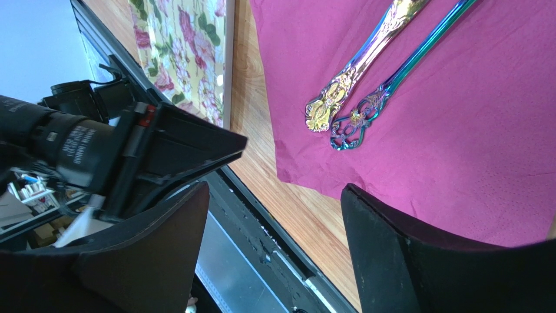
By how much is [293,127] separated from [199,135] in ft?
0.271

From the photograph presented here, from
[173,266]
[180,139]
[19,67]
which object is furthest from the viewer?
[19,67]

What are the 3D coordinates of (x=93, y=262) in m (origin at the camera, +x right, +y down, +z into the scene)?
(-0.038, 0.022, 0.058)

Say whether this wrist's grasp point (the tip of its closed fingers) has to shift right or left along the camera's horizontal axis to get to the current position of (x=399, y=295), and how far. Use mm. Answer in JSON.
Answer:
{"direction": "right", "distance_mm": 36}

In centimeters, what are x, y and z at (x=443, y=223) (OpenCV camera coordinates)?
(11.1, 4.5, 18.2)

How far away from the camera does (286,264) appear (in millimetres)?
376

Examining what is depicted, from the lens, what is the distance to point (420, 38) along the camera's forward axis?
0.147 meters

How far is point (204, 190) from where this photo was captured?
145mm

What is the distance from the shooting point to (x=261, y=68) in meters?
0.255

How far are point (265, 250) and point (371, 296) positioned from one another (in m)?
0.317

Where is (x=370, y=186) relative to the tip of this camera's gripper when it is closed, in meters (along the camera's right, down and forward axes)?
(0.074, 0.007, 0.064)

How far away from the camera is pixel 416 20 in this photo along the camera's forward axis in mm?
145

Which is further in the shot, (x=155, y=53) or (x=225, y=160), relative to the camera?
(x=155, y=53)

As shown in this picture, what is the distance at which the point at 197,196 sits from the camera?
13.2 centimetres

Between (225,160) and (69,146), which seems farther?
(225,160)

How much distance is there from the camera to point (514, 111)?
13.2cm

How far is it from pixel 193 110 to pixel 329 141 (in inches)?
8.82

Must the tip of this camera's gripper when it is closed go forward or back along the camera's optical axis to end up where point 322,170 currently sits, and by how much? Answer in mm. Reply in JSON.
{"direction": "forward", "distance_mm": 95}

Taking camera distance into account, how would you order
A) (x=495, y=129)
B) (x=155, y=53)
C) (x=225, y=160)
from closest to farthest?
(x=495, y=129), (x=225, y=160), (x=155, y=53)

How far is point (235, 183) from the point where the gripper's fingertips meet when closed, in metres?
0.256

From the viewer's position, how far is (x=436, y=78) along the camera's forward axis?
15.0 cm

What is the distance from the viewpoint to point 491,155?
0.481 ft

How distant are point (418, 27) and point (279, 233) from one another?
0.968 feet

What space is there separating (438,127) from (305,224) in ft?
0.602

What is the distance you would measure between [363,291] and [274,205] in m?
0.232

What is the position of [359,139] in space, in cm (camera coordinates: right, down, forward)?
(6.2, -1.1, 20.3)

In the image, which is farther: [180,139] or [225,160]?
[225,160]
